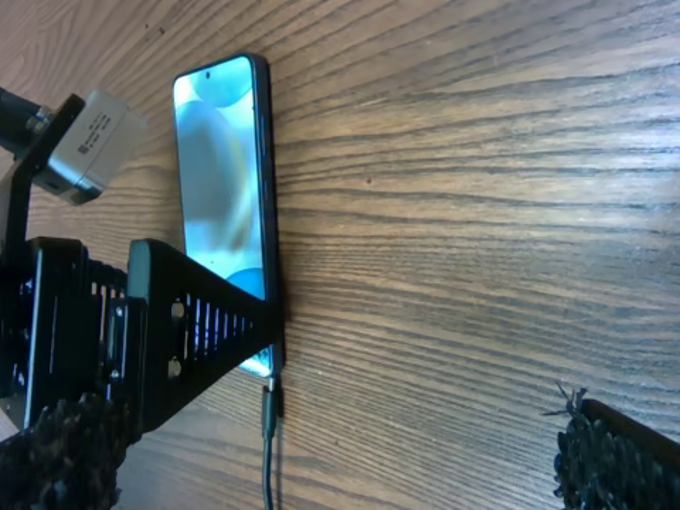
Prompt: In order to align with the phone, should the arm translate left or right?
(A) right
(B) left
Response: B

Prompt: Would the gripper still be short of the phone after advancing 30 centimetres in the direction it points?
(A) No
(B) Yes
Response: A

